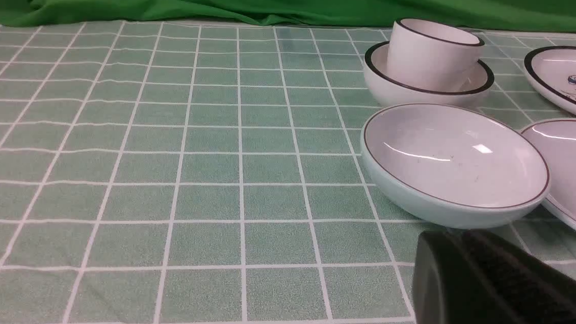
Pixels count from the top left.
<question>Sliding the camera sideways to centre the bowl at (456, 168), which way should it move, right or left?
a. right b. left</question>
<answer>a</answer>
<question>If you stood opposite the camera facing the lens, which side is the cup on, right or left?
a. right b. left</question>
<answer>b</answer>
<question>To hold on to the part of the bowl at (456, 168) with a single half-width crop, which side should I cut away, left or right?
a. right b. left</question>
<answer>b</answer>
